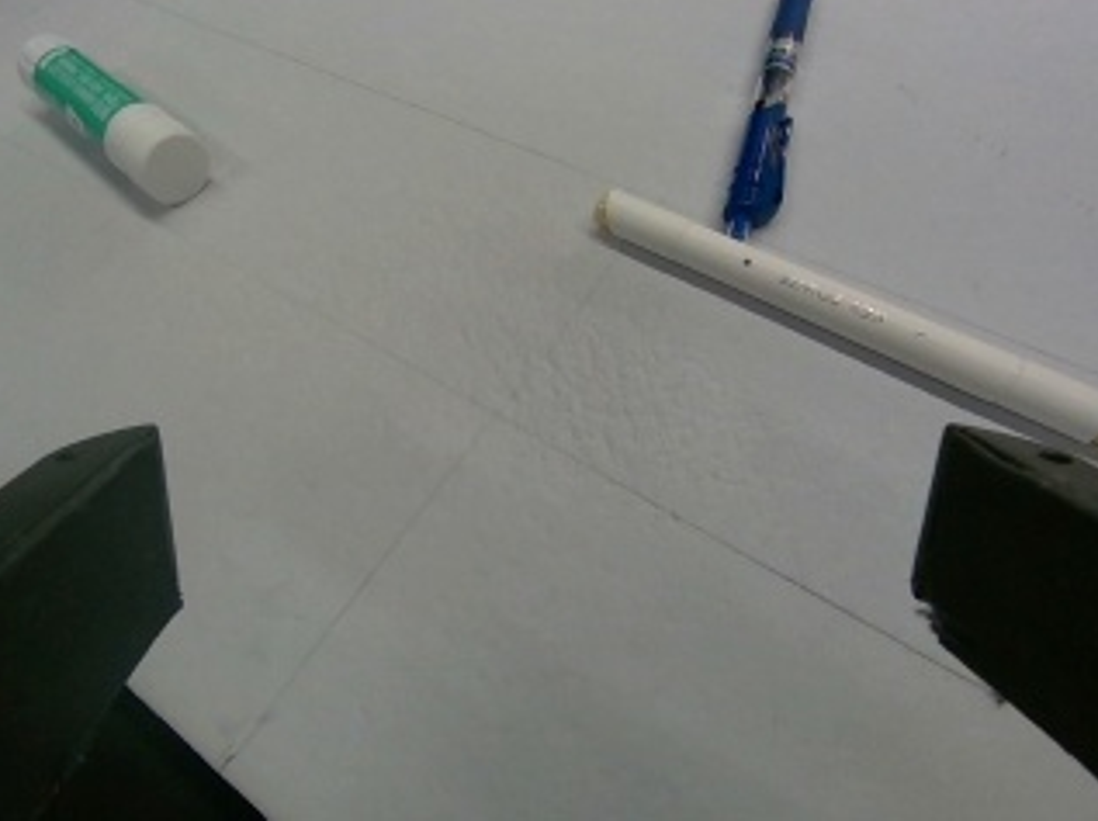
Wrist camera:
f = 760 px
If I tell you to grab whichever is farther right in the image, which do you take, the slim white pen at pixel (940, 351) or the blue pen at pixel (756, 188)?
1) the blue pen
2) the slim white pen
2)

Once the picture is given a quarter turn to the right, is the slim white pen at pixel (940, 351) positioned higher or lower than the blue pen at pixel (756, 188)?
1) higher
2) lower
2)

